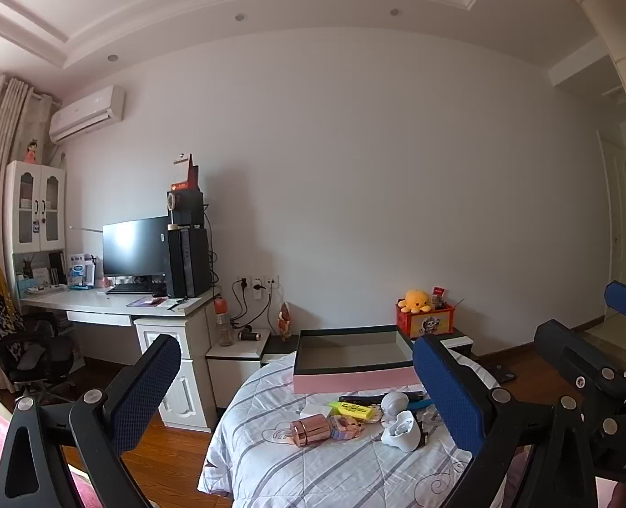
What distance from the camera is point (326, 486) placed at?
272 mm

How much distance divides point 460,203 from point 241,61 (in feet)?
5.834

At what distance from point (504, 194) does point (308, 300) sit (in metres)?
1.578

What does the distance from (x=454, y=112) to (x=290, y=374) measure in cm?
194.0

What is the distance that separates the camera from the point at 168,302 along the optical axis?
4.036 ft

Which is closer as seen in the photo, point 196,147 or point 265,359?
point 265,359

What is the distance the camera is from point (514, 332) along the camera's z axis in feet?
5.581

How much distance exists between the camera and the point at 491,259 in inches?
65.61

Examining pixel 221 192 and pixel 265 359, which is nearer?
pixel 265 359

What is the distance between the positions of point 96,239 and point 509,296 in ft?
10.139

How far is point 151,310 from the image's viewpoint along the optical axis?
1.123m

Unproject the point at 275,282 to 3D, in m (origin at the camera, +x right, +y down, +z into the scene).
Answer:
(-0.222, 0.169, 1.652)

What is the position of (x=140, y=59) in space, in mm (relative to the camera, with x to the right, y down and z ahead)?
(-1340, -1569, 1509)

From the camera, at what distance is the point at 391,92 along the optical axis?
160.6 centimetres

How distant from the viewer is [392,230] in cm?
164.7

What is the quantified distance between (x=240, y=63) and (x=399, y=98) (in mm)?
1118

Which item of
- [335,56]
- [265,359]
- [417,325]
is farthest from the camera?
[335,56]

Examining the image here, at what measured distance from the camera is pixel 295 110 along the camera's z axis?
1606 millimetres

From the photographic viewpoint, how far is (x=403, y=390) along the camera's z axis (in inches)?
19.73

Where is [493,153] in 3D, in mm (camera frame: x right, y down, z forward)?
(1325, -719, 1635)

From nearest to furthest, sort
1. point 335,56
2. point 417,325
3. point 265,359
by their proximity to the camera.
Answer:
1. point 265,359
2. point 417,325
3. point 335,56

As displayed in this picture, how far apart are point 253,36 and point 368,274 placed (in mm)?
1877
